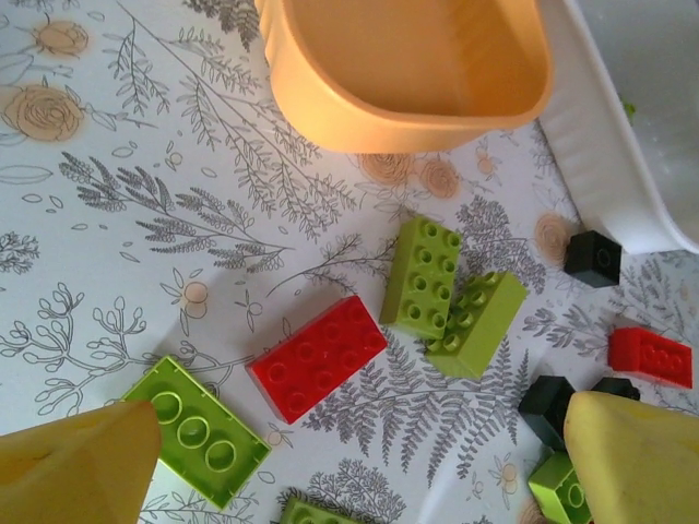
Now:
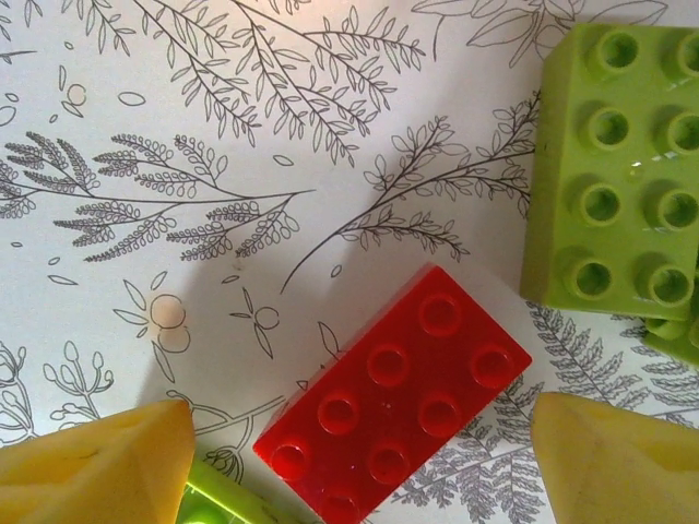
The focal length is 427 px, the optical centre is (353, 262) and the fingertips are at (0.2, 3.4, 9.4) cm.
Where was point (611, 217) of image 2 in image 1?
[423, 289]
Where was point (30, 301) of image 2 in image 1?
[100, 265]
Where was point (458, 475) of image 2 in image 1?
[337, 413]
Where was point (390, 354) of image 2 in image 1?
[334, 327]
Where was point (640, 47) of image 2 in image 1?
[437, 231]
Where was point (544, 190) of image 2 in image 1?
[397, 276]
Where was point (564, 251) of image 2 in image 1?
[404, 300]
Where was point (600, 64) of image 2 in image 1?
[425, 233]
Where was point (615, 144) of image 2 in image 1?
[427, 263]
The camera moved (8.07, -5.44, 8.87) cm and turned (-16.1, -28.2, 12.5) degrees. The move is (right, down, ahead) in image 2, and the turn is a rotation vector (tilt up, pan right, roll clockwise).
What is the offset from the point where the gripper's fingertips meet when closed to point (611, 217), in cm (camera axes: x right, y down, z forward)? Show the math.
Match in image 1: (423, 289)
Lens distortion: small
With the camera's turn undone = (423, 289) rotated by (16.1, 28.2, -12.5) degrees = (678, 108)
Disparity in y = 108 − 217 = -109 px
Pixels from centre = 108 − 262 = -154 px
Depth = (focal length × move down − pixels from centre × move ahead) / disparity = (427 × (-5.44) − (-154) × 8.87) / (-109) = (-2322.88 − (-1365.98)) / (-109) = -956.9 / (-109) = 8.8 cm
Right of the camera = (x − centre x) × depth / focal length = (611 − 353) × 8.8 / 427 = 5.3 cm
Down from the camera = (y − centre y) × depth / focal length = (217 − 262) × 8.8 / 427 = -0.9 cm
Offset = (right, down, depth) − fingertips = (5.3, -0.9, 8.8) − (0.2, 3.4, 9.4) = (5.1, -4.3, -0.6) cm
If I closed now, would that point be between the fingertips? no
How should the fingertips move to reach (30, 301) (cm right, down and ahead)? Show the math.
Match in image 1: (100, 265)
Lens distortion: small
With the camera's turn undone = (100, 265) rotated by (16.1, 28.2, -12.5) degrees = (325, 176)
Disparity in x = 325 − 30 = 295 px
Pixels from centre = 325 − 353 = -28 px
Depth = (focal length × move right − pixels from centre × move ahead) / disparity = (427 × 8.07 − (-28) × 8.87) / 295 = (3445.89 − (-248.36)) / 295 = 3694.25 / 295 = 12.5 cm
Right of the camera ≈ -9.6 cm
Down from the camera ≈ 1.2 cm
Offset = (right, down, depth) − fingertips = (-9.6, 1.2, 12.5) − (0.2, 3.4, 9.4) = (-9.8, -2.2, 3.1) cm
If I closed now, would that point be between the fingertips? no
